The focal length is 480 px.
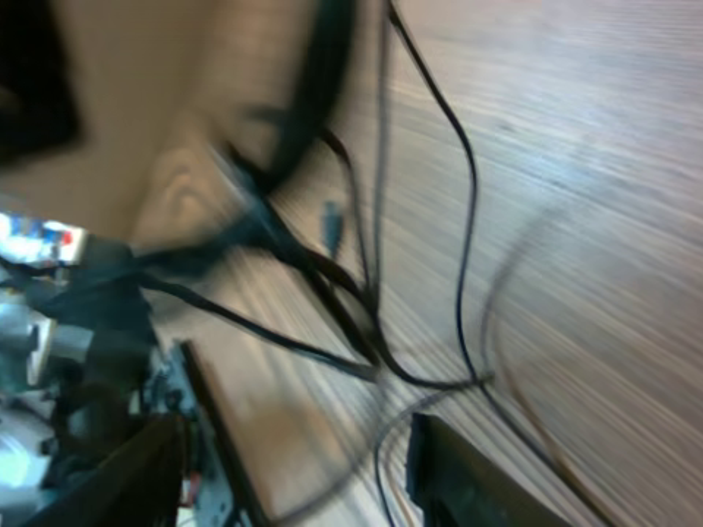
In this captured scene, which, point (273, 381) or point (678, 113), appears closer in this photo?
point (678, 113)

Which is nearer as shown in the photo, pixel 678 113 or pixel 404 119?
pixel 678 113

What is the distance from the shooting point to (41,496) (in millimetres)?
338

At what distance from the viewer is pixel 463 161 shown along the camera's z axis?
31.8cm

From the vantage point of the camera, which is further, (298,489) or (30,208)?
(30,208)

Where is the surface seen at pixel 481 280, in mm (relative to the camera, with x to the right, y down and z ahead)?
(76, 10, 291)

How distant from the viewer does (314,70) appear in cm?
47.9

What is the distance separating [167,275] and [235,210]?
0.200m

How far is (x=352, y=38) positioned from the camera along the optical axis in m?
0.440

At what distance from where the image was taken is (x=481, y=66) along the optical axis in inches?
12.70

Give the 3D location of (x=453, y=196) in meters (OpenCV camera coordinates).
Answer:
(0.065, -0.044, 0.318)

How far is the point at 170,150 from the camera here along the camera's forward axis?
777 millimetres

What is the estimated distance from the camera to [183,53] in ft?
2.559

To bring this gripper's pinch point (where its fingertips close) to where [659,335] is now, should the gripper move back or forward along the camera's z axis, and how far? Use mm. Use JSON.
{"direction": "forward", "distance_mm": 126}

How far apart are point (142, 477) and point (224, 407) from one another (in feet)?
1.458

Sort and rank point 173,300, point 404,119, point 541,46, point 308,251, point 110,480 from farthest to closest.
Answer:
point 173,300
point 308,251
point 404,119
point 541,46
point 110,480

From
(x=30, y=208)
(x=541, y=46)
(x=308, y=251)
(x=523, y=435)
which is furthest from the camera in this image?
(x=30, y=208)

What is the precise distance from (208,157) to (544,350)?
0.527m

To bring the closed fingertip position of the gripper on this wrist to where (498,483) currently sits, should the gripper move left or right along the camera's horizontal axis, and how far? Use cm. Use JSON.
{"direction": "right", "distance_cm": 3.0}

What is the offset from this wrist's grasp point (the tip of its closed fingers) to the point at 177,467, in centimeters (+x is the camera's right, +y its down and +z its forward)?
(-2.4, 0.5, -0.5)

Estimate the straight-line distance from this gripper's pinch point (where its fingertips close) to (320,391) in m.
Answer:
0.291

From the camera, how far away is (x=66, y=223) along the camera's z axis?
80.7 cm

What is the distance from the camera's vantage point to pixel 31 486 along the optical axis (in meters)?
0.330

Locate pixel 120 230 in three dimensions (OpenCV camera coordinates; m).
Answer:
(-0.440, -0.063, 0.864)

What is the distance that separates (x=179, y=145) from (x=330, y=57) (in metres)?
0.386

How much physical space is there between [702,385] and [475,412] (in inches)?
4.19

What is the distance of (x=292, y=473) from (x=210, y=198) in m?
0.372
